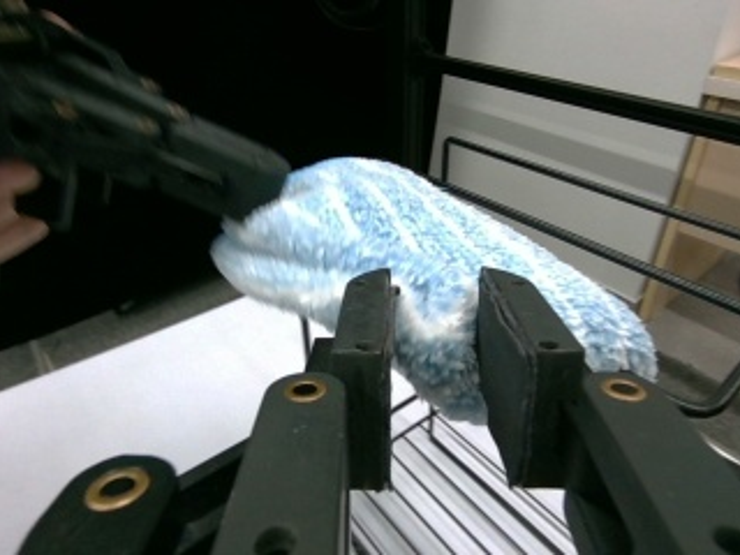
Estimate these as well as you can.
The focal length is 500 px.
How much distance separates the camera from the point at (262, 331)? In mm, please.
557
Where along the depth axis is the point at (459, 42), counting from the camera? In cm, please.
154.6
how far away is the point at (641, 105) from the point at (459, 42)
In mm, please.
772
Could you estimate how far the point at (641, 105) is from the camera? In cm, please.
93.2
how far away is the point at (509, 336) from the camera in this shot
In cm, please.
7.8
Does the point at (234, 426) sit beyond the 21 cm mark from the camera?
Yes.
